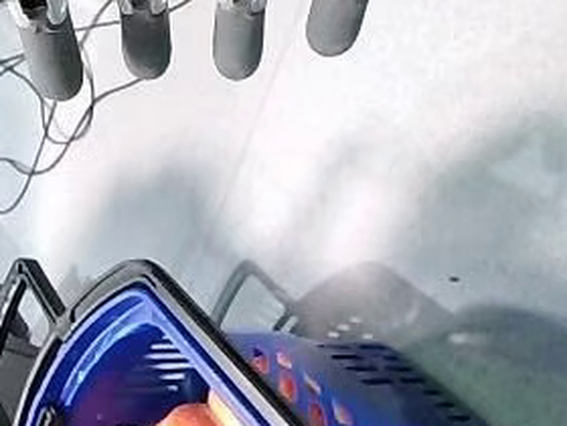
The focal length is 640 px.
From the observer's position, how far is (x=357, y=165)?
2.629 ft

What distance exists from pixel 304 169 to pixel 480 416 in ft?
1.159

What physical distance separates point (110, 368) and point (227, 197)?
1.510ft

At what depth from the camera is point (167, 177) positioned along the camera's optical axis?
3.396 ft

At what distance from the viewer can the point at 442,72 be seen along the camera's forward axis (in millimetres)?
746

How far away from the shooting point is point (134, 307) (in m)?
0.460

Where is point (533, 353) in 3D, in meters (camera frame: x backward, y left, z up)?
(-0.656, -0.230, -0.133)

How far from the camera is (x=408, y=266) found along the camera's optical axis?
0.744 m

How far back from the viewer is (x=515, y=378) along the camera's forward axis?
66.4 cm

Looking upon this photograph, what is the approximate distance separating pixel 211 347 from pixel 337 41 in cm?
22.4

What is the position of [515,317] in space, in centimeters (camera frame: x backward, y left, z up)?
(-67.0, -21.9, -10.1)

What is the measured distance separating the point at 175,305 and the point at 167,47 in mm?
251

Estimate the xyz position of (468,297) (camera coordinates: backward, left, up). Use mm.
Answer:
(-699, -184, -86)

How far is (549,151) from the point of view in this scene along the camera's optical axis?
670 mm

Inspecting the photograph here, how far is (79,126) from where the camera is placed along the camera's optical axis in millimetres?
1232

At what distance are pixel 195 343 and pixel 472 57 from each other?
0.491 m

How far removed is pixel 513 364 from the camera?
2.181ft
